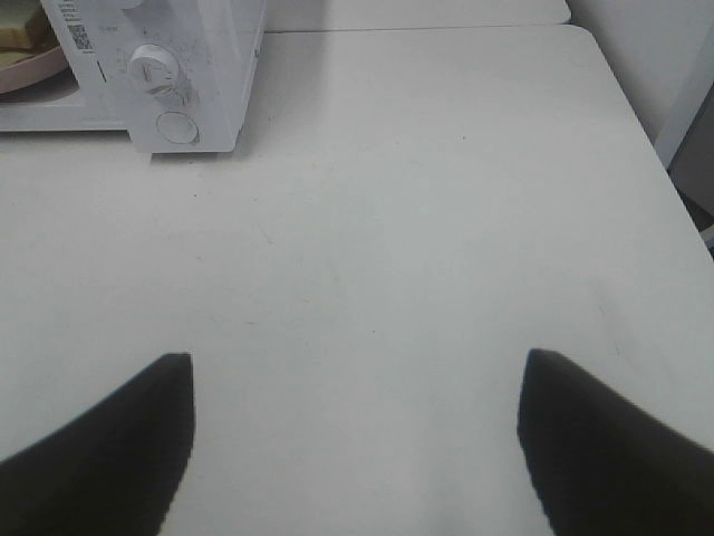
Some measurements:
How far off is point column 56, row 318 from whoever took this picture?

428mm

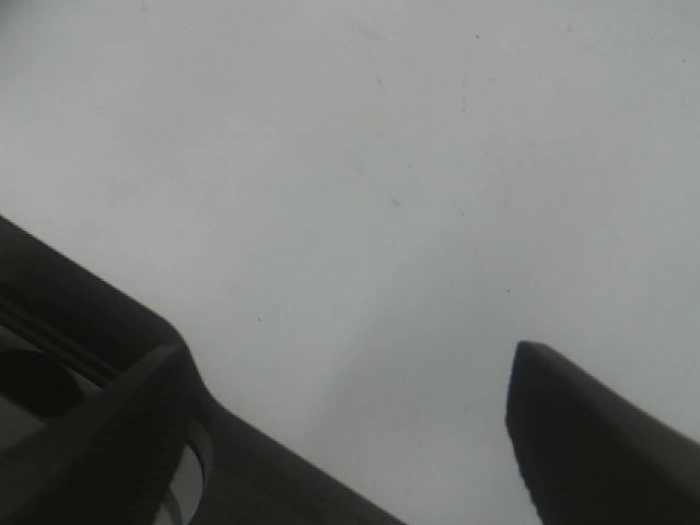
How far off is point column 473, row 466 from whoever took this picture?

334mm

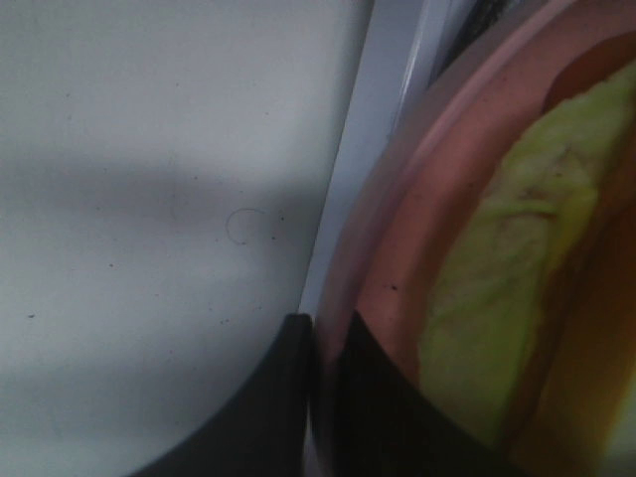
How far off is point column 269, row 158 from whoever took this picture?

176mm

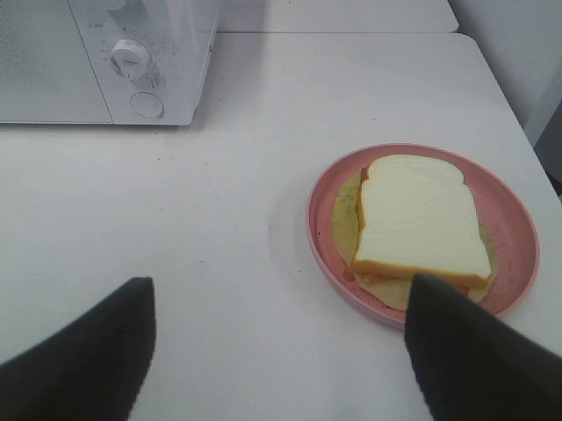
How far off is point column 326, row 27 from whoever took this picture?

703mm

